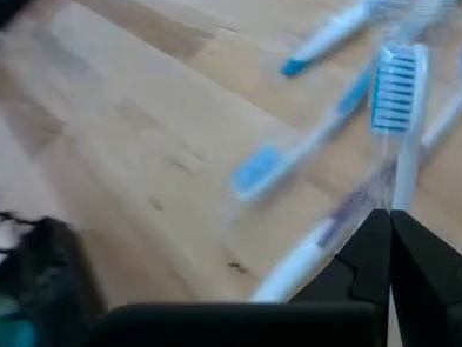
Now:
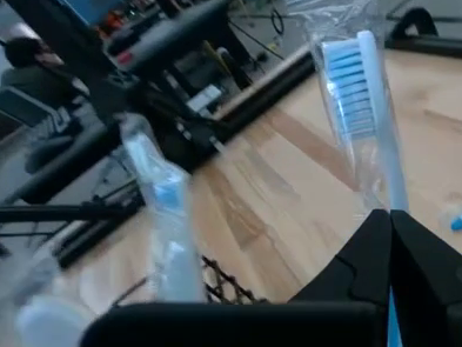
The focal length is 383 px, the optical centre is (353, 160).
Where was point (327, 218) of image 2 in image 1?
[136, 96]
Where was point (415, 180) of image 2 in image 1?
[241, 24]
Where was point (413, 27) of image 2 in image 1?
out of view
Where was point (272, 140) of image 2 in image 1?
[65, 11]
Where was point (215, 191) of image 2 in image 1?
out of view
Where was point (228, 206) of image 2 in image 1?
[13, 109]
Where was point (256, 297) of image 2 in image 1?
[53, 216]
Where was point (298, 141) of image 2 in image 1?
[98, 7]
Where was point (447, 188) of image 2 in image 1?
[279, 26]
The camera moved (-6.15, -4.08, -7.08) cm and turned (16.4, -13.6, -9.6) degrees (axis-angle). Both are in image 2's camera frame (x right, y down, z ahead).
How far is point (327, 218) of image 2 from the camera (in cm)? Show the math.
Same point in image 1: (136, 96)
Lens distortion: small
Corrected for the turn = (136, 96) rotated by (-16.4, 13.6, 9.6) degrees = (249, 183)
Parallax in x = 249 - 327 = -78 px
Pixels from centre = 249 - 353 = -104 px
Depth = (focal length * move right - pixels from centre * move ahead) / parallax = (383 * (-6.15) - (-104) * (-7.08)) / (-78) = (-2355.45 - 736.32) / (-78) = -3091.77 / (-78) = 39.6 cm
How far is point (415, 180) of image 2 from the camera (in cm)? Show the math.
Same point in image 1: (241, 24)
Lens distortion: small
Corrected for the turn = (241, 24) rotated by (-16.4, 13.6, 9.6) degrees = (352, 134)
Parallax in x = 352 - 415 = -63 px
Pixels from centre = 352 - 353 = -1 px
Depth = (focal length * move right - pixels from centre * move ahead) / parallax = (383 * (-6.15) - (-1) * (-7.08)) / (-63) = (-2355.45 - 7.08) / (-63) = -2362.53 / (-63) = 37.5 cm
